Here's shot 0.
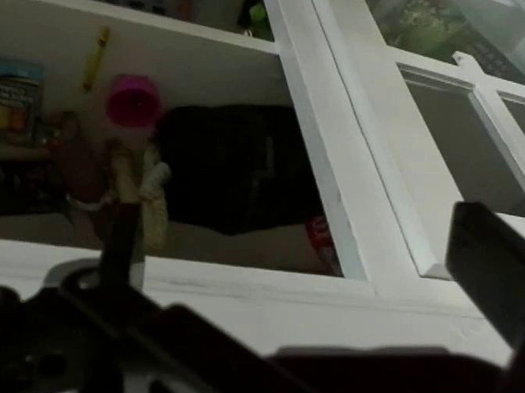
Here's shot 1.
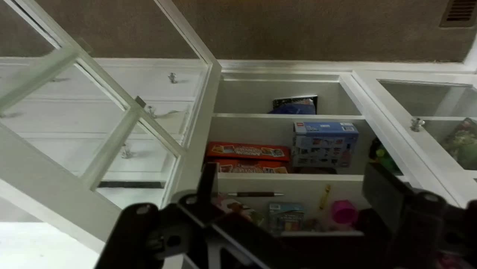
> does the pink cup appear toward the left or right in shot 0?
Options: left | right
left
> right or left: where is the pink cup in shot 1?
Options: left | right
right
